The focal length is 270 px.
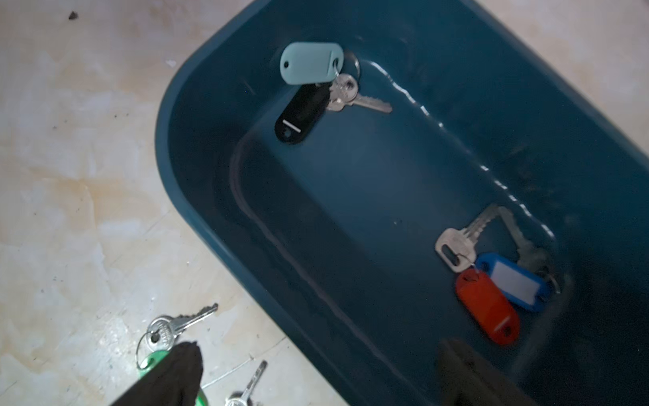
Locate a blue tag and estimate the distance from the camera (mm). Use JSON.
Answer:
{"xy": [515, 280], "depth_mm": 176}

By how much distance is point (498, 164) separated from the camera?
184mm

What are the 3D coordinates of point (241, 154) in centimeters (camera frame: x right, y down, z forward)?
(-5.6, -3.0, 17.8)

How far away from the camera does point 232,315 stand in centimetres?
16.2

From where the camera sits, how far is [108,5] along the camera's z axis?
194 mm

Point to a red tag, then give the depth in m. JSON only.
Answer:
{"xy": [488, 305], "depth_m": 0.169}

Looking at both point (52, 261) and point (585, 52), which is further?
point (585, 52)

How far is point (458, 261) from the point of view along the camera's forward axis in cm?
17.8

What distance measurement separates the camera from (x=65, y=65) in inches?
7.17

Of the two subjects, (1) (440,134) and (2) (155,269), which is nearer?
(2) (155,269)

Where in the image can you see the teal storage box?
(221, 147)

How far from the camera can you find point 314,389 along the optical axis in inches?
6.24

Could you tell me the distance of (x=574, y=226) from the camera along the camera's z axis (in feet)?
0.56

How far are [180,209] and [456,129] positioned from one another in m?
0.18

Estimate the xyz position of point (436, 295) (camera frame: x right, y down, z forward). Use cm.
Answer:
(7.2, 5.6, 17.4)

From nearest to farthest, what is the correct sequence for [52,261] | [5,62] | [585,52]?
[52,261] → [5,62] → [585,52]

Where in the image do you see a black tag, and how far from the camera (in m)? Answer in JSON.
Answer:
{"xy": [301, 115], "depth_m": 0.179}

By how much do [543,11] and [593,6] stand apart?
4.7 centimetres

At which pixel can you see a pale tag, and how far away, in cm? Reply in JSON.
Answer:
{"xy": [312, 62], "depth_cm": 16.8}

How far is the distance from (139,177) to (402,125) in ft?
0.59

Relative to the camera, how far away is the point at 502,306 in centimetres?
17.0

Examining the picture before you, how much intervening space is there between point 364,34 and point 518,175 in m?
0.13
